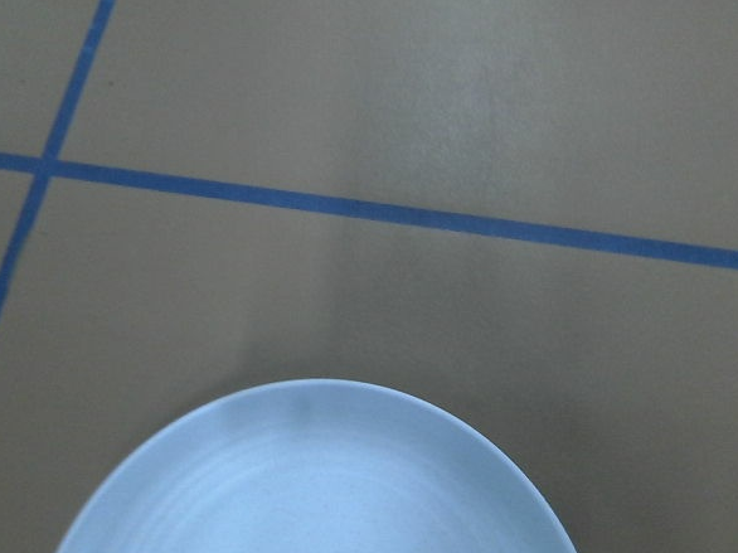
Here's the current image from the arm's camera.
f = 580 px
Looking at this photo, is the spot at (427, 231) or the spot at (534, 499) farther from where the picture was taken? the spot at (427, 231)
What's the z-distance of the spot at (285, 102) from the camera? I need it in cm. 31.9 cm
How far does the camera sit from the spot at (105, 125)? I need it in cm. 32.4 cm
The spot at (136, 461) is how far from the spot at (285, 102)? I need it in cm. 19.6 cm
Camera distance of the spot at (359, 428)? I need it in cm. 25.6 cm
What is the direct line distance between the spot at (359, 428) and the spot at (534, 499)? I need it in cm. 7.8 cm
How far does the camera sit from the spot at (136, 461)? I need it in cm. 25.1 cm
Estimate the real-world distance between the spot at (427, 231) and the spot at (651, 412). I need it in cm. 13.2 cm
